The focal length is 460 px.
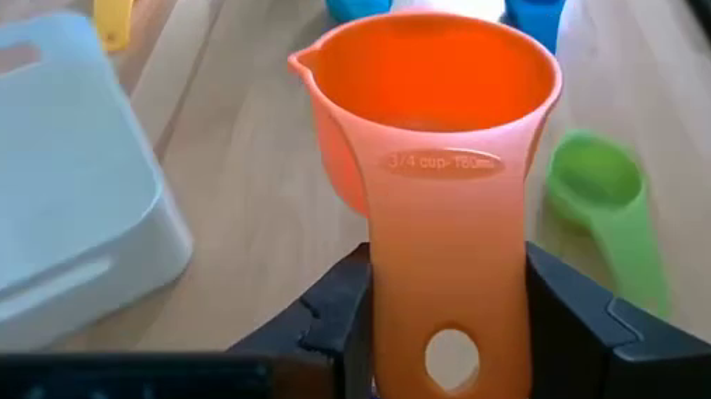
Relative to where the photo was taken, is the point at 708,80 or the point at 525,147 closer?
the point at 525,147

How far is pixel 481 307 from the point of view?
87 millimetres

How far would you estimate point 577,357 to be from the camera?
66 mm

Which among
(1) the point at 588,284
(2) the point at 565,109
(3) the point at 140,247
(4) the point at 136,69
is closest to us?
(1) the point at 588,284

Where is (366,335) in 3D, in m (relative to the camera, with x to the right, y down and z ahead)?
(0.002, 0.025, 0.084)

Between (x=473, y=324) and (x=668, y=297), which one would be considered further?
(x=668, y=297)

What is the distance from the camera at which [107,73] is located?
285mm

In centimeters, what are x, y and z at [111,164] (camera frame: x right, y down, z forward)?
(-17.7, -2.6, 34.4)

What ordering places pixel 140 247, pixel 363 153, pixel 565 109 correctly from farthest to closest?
1. pixel 565 109
2. pixel 140 247
3. pixel 363 153

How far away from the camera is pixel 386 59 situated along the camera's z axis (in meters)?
0.162

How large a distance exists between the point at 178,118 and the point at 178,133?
0.055ft

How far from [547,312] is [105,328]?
28.2 cm

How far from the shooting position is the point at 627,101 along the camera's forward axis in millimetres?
377

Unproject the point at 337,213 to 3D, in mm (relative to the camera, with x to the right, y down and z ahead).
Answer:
(-12, 10, 323)

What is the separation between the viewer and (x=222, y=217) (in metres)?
0.323

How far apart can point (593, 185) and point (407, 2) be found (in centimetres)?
26.2

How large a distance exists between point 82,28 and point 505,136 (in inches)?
12.74

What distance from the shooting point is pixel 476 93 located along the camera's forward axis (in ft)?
0.518

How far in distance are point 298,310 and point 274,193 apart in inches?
10.53

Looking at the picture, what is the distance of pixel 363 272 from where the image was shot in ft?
0.283

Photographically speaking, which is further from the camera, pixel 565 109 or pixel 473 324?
pixel 565 109

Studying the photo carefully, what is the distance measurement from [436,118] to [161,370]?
139mm

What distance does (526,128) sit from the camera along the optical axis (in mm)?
106
